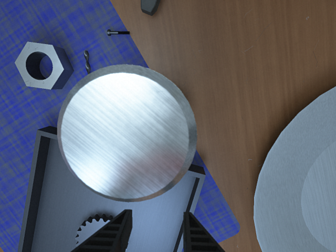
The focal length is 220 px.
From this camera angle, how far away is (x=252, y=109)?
216 mm

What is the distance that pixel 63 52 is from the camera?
209 mm

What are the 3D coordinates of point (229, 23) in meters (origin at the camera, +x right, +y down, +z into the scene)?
(0.057, -0.093, 0.204)

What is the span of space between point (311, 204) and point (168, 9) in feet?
0.782

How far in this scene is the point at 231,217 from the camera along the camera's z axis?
0.237 m

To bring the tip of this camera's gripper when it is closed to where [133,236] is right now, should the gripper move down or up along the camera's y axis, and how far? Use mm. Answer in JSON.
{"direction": "down", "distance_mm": 65}

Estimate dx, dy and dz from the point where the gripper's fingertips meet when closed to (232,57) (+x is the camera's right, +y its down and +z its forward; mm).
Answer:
(67, -120, 77)

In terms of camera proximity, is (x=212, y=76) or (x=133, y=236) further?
(x=133, y=236)

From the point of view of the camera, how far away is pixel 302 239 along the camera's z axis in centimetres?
23.0

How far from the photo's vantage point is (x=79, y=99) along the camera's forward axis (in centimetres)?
9.8

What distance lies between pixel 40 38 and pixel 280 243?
309 mm

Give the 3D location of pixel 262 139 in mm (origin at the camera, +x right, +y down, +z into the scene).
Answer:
(94, 13, 221)

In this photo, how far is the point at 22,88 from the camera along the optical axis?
0.727ft

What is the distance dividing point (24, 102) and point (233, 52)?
0.692 feet

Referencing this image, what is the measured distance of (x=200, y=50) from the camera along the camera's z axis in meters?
0.209

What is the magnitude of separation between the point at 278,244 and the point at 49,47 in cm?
28.5

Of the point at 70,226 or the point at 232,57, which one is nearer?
the point at 232,57

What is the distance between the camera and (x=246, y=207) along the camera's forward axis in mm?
235

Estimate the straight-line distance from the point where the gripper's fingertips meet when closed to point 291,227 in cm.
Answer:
17.0

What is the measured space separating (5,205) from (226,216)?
9.53 inches

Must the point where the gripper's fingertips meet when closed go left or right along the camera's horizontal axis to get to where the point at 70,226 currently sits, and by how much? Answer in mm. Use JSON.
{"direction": "left", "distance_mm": 100}

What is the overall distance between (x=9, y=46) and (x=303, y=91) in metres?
0.285

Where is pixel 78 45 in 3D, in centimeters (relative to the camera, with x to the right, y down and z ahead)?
(-8.5, -7.7, 21.2)

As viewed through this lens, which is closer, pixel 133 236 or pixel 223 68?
pixel 223 68

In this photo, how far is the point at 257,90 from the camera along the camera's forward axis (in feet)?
0.699
